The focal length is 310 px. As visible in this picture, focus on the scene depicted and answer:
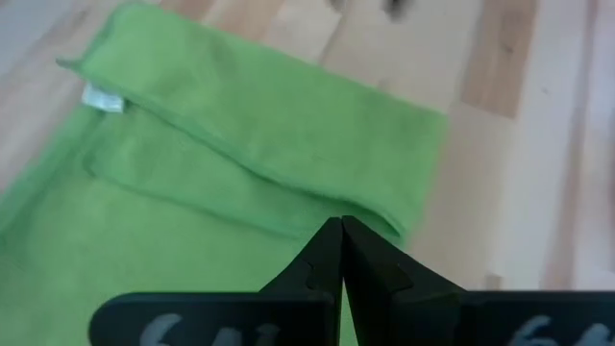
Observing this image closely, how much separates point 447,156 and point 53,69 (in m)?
0.254

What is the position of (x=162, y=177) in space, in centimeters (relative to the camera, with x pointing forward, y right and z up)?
(17.3, -8.2, -0.1)

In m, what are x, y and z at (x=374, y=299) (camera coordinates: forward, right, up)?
(0.068, 0.014, -0.027)

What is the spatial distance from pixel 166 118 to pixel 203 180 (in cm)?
4.5

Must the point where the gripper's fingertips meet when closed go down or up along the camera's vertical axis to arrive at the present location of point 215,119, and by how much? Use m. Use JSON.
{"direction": "up", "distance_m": 0.052}

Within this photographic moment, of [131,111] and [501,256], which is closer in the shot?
[501,256]

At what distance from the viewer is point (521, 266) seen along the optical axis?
0.536ft

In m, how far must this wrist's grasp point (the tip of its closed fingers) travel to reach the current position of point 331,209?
0.061

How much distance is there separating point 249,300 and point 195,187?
0.488 ft

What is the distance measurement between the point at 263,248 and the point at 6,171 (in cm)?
15.0

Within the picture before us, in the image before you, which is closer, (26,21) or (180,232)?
(180,232)

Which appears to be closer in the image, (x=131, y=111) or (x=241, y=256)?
(x=241, y=256)

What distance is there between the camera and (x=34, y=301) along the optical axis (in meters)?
0.147

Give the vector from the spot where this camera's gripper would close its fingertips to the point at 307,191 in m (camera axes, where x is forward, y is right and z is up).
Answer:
(0.063, -0.012, 0.010)

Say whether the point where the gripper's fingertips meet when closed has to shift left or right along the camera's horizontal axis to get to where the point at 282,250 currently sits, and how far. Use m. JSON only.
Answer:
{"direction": "left", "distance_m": 0.024}

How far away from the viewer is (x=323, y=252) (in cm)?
7.6

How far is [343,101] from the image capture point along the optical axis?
19.7cm

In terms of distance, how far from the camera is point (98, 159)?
175 mm

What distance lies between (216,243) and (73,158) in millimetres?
98

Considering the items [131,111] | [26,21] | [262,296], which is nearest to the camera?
[262,296]

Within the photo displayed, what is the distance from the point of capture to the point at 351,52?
21.3cm

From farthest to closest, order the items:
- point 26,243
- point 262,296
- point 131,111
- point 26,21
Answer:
point 26,21 → point 131,111 → point 26,243 → point 262,296

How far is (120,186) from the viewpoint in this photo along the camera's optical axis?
6.68 inches

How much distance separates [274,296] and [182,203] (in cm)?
14.9

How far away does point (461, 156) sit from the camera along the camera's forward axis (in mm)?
187

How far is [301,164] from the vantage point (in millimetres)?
177

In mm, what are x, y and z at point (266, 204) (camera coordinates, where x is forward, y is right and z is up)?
(169, -24, -15)
